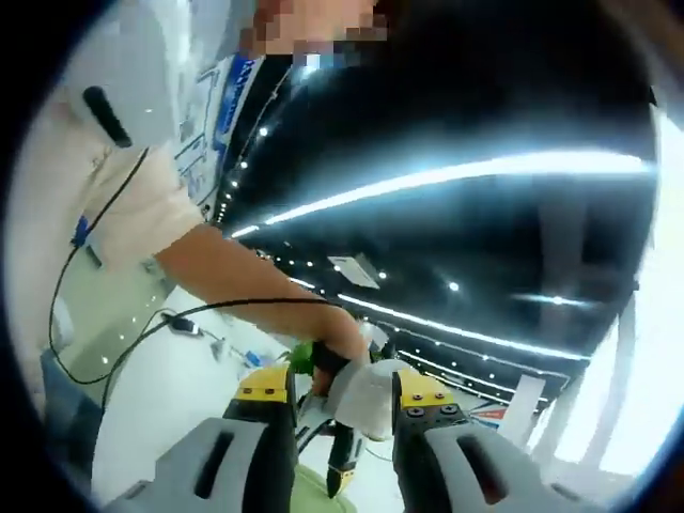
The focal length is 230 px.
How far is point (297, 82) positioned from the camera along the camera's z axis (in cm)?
197.6

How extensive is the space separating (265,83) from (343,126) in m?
1.297

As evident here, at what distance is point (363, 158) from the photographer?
2492 millimetres

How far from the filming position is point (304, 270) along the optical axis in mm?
6005

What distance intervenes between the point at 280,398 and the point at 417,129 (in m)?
2.305

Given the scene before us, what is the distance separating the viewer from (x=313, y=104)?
218.6cm

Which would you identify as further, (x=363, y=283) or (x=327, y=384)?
(x=363, y=283)

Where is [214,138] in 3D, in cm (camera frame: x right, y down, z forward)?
(-218.4, -193.8, 260.6)

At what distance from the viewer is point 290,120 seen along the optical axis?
255.5cm

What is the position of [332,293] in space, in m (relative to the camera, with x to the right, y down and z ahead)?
(-0.594, 0.794, 5.968)

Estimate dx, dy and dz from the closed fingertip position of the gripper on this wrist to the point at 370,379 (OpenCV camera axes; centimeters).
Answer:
(0.1, 3.8, 3.6)

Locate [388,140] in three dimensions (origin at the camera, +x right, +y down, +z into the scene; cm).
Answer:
(34.9, -129.8, 212.4)

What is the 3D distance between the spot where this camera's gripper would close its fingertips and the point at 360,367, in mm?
84

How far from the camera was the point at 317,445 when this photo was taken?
440 millimetres

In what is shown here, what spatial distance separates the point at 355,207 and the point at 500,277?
2.306 metres

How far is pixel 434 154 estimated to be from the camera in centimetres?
195.1

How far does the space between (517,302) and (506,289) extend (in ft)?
1.108

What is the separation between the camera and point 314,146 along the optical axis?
9.019ft

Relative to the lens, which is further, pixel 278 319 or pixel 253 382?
pixel 278 319

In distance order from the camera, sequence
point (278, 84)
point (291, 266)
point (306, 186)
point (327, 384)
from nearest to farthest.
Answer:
point (327, 384), point (278, 84), point (306, 186), point (291, 266)

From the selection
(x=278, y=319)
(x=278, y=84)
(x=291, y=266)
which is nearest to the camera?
(x=278, y=319)

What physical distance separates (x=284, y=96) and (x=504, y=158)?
2599 mm

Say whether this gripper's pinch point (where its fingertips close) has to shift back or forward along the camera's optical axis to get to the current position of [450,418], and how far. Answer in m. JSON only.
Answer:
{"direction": "back", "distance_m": 0.069}

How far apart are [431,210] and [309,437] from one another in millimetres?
2693

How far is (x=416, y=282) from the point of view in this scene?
12.467ft

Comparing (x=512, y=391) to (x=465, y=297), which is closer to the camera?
(x=465, y=297)

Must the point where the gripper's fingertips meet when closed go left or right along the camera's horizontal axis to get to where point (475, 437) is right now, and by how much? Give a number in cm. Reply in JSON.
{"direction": "right", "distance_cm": 2.4}
